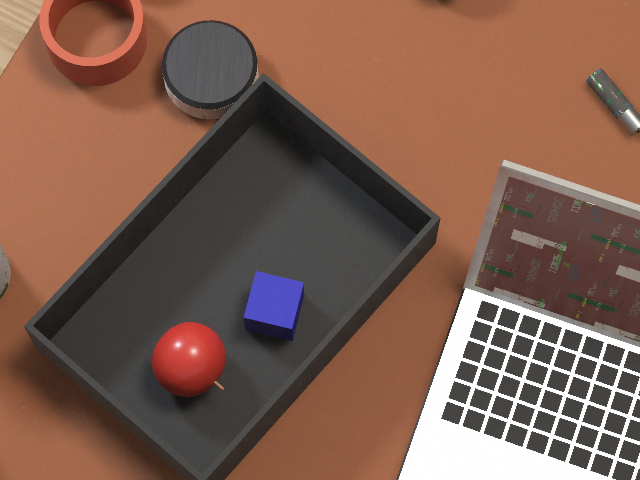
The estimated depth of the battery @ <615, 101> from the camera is 178 cm.
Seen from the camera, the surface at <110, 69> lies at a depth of 177 cm.
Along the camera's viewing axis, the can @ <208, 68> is 177 cm out.
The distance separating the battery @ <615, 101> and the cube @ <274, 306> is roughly 36 cm.
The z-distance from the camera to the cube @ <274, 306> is 169 cm.
